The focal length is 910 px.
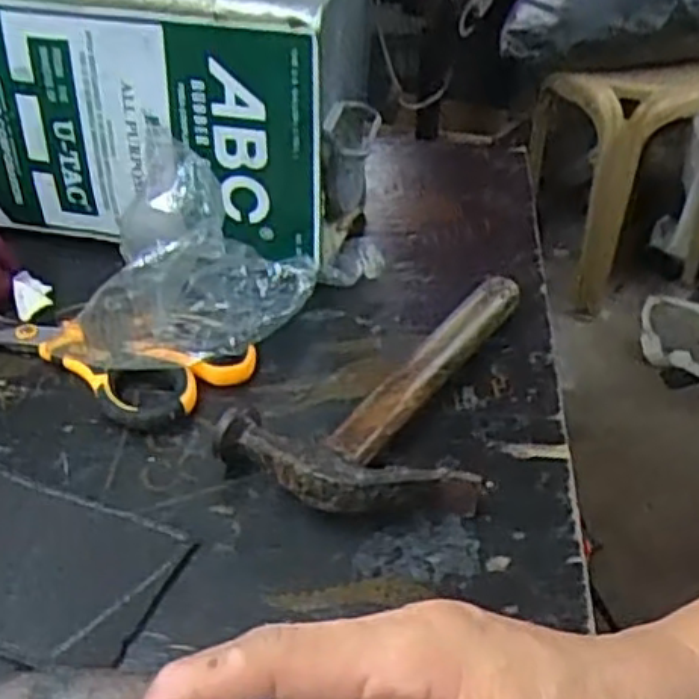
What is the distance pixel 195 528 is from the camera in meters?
0.38

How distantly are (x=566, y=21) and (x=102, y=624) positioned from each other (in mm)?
1363

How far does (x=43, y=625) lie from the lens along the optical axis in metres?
0.34

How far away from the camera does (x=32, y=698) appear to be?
0.30 metres

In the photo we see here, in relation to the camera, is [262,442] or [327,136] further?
[327,136]

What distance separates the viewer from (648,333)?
1665 millimetres

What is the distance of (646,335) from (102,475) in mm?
1411

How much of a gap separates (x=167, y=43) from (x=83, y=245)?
0.480 ft

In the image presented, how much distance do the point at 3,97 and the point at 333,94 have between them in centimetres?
19.1

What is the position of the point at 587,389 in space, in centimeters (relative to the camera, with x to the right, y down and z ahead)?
(41.8, 7.1, 160.9)

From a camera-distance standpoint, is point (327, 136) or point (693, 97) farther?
point (693, 97)

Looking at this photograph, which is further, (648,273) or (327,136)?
(648,273)

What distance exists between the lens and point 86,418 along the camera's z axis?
1.445 ft

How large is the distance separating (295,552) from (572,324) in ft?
4.63

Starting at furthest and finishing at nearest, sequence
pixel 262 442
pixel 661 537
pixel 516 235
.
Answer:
pixel 661 537, pixel 516 235, pixel 262 442

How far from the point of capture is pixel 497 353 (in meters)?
0.48

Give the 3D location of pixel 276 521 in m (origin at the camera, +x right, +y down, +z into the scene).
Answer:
(-0.032, 0.074, 0.387)

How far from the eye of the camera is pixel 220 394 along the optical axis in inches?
17.95

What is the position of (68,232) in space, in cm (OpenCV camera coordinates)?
(-17.5, -7.3, 56.6)

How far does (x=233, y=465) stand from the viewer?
1.342ft

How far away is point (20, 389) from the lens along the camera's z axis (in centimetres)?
46.2

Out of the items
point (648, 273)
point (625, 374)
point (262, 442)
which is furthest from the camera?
point (648, 273)

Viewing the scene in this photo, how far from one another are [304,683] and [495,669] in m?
0.05
